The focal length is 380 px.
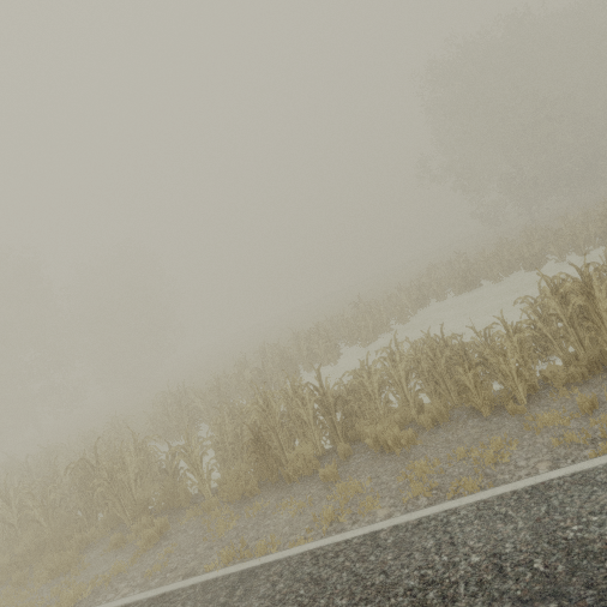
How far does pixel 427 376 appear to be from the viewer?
898 centimetres

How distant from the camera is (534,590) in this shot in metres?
3.45

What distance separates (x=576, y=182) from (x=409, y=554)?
34323 mm

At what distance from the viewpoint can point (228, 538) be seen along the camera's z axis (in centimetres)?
714

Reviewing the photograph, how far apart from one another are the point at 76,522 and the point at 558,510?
11365 millimetres

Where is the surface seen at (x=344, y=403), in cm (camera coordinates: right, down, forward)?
(104, 244, 951)

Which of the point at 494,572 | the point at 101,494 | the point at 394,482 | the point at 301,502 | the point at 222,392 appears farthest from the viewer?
the point at 222,392

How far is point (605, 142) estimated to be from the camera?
29.8 metres

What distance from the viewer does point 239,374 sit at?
54.0 feet

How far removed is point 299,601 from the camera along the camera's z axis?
15.4 feet

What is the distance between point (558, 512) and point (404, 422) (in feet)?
13.4

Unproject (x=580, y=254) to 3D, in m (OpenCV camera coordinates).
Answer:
(12.44, -2.18, 16.34)

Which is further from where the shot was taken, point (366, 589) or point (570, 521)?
point (366, 589)

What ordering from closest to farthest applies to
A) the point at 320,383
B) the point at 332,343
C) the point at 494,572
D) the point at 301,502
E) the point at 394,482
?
the point at 494,572 → the point at 394,482 → the point at 301,502 → the point at 320,383 → the point at 332,343

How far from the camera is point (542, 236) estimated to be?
20.5m

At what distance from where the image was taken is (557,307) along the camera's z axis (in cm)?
713

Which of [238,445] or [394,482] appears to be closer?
[394,482]

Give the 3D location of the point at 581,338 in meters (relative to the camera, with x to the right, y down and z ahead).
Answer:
(5.35, 0.68, 7.08)

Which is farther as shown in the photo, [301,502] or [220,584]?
[301,502]
